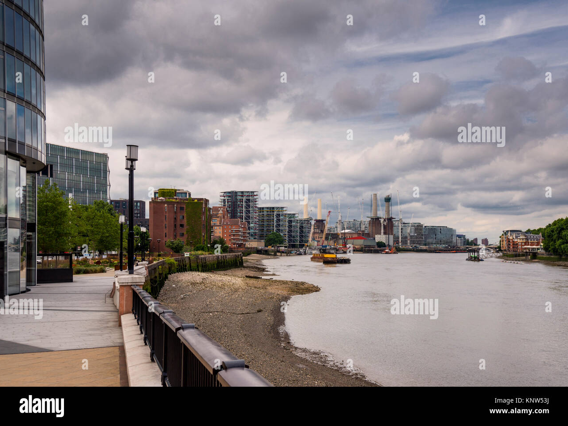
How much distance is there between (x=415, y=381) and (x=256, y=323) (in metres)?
14.2

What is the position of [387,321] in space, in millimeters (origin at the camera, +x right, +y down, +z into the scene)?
(8607, 9006, 35872)

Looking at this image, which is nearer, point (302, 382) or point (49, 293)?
point (302, 382)

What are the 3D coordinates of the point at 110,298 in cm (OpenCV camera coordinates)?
(-922, 453, 2299)

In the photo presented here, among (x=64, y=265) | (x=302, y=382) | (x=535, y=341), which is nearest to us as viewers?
(x=302, y=382)

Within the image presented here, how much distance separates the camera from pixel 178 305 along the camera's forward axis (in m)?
35.6

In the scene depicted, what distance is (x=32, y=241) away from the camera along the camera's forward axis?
29.5m

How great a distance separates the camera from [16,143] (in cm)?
2530

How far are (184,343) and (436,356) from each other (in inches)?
929

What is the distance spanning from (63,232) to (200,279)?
20.0 metres

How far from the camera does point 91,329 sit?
47.1 feet

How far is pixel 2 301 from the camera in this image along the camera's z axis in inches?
879

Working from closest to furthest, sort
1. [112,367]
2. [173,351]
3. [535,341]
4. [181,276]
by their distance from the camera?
[173,351], [112,367], [535,341], [181,276]

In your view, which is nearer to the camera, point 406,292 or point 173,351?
point 173,351

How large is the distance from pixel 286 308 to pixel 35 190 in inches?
925

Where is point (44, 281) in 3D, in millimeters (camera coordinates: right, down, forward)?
(-18728, 5376, 33791)

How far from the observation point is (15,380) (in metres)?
8.96

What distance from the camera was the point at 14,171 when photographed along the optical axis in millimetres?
25789

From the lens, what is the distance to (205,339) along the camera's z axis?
15.9 ft

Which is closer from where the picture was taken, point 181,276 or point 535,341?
point 535,341

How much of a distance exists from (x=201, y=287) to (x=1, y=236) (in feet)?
89.6

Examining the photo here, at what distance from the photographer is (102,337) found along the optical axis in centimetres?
1325
